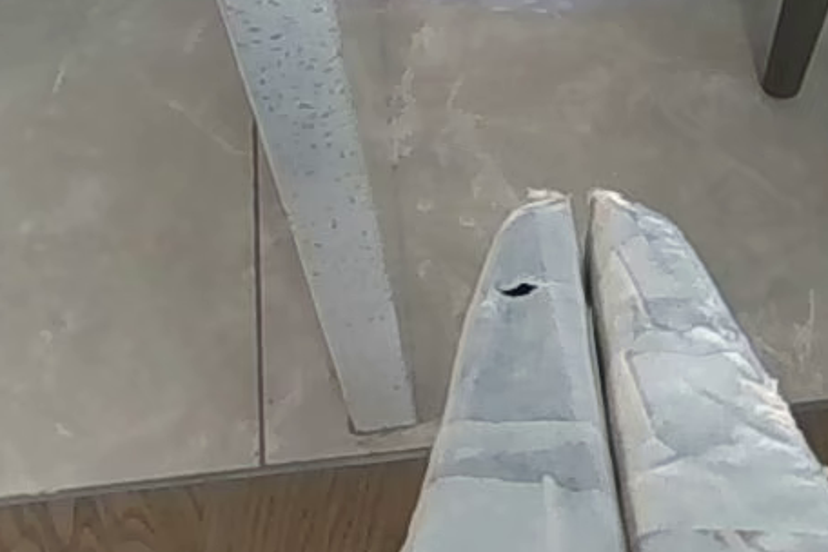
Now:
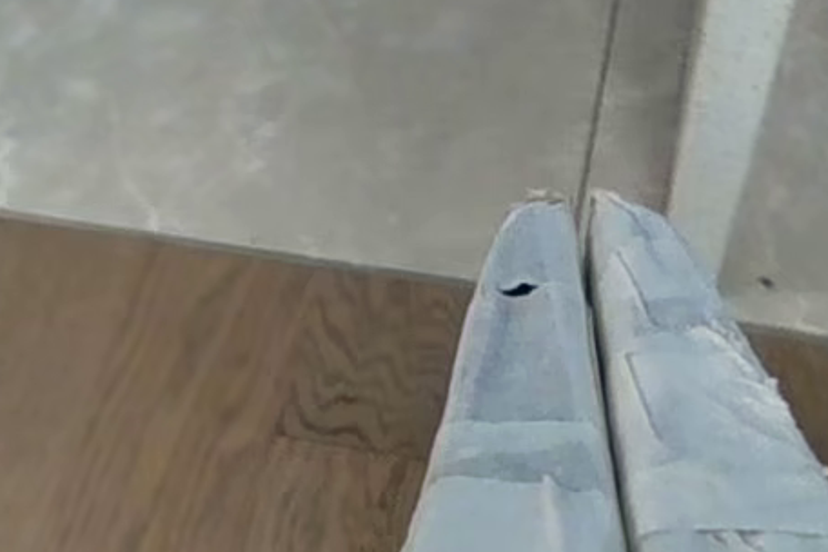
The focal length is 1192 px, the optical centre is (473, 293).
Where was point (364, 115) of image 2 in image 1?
[9, 320]
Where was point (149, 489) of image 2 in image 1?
out of view
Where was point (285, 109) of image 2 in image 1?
out of view
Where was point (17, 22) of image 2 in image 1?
out of view
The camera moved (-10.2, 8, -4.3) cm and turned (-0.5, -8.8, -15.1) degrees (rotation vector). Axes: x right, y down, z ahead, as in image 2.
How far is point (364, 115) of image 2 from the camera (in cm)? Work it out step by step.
In image 1: (9, 320)
Lens distortion: small
Corrected for the turn = (9, 320) rotated by (0.5, 8.8, 15.1) degrees = (217, 216)
Disparity in x = 217 − 364 = -147 px
Pixels from centre = 217 − 473 = -256 px
Depth = (focal length × move right − pixels from centre × move ahead) / disparity = (1192 × (-10.2) − (-256) × (-4.3)) / (-147) = (-12158.4 − 1100.8) / (-147) = -13259.2 / (-147) = 90.2 cm
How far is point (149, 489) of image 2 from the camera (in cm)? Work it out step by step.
In image 1: out of view, so can't triangulate
Depth ≈ 75.3 cm
